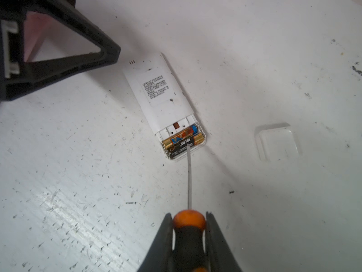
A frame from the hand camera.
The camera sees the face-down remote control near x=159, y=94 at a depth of 180 millimeters.
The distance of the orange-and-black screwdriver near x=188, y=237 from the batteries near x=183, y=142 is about 104 millimeters.
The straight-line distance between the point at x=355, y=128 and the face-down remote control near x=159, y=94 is 284 millimeters.
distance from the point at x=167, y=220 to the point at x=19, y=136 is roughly 196 millimeters
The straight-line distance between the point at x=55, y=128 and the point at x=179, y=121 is 141 millimeters.
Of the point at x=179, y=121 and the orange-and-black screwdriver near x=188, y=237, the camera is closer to the orange-and-black screwdriver near x=188, y=237.
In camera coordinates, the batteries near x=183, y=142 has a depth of 174 millimeters.
